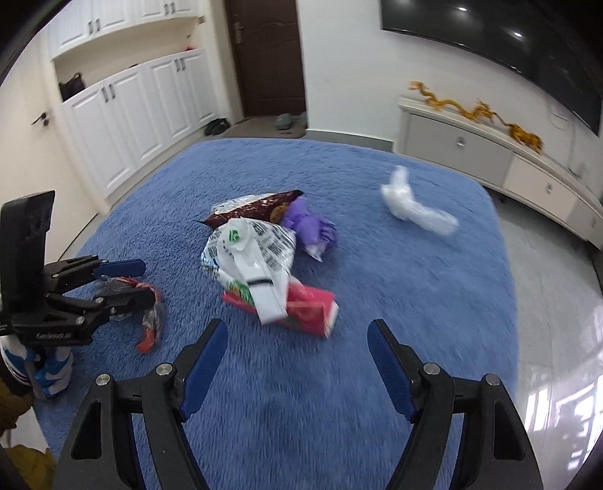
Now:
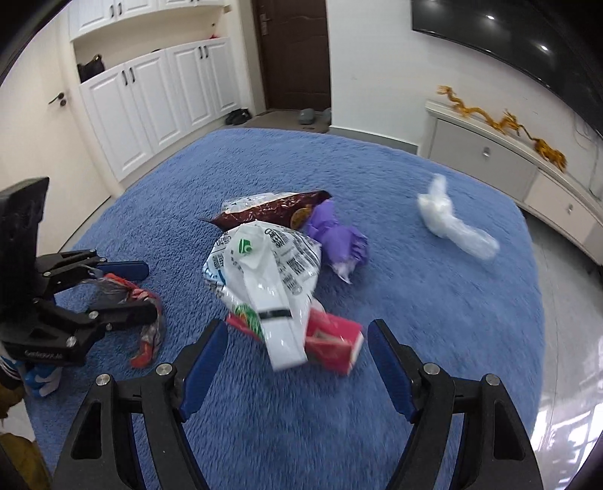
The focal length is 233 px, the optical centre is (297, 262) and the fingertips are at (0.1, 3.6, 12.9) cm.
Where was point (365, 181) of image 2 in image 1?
[335, 178]
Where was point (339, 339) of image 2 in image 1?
[314, 303]
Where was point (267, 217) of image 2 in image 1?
[250, 215]
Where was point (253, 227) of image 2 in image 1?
[240, 220]
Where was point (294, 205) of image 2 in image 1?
[273, 203]
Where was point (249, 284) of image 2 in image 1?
[239, 264]
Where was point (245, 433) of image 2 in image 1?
[244, 397]
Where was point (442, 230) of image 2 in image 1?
[403, 213]
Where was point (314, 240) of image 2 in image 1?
[290, 229]
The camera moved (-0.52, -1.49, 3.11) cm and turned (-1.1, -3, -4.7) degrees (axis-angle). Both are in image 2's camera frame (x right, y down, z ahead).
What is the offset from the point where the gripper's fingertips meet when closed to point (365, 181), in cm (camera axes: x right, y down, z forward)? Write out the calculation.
In image 1: (335, 178)
Lens distortion: too large to triangulate
Depth ≈ 23.9 cm
Right of the camera ≈ 7.5 cm
Down from the camera ≈ -9.0 cm
Offset = (right, down, depth) - fingertips = (7.5, -9.0, 23.9) - (0.1, 3.6, 12.9) = (7.4, -12.6, 11.0) cm
Would closing now pinch that exact spot? no
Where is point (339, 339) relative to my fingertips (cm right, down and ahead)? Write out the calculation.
In image 1: (314, 303)
Lens distortion: small
With the camera's turn undone = (314, 303) rotated by (1.1, 3, 4.7) degrees = (323, 300)
Disparity in y = 300 - 339 = -39 px
Pixels from centre = 300 - 262 = 38 px
Depth = (focal length * move down - pixels from centre * move ahead) / disparity = (233 * (-1.49) - 38 * 3.11) / (-39) = (-347.17 - 118.18) / (-39) = -465.35 / (-39) = 11.9 cm
Right of the camera ≈ 2.3 cm
Down from the camera ≈ 4.2 cm
Offset = (right, down, depth) - fingertips = (2.3, 4.2, 11.9) - (0.1, 3.6, 12.9) = (2.2, 0.6, -1.0) cm
Would closing now pinch that exact spot? maybe
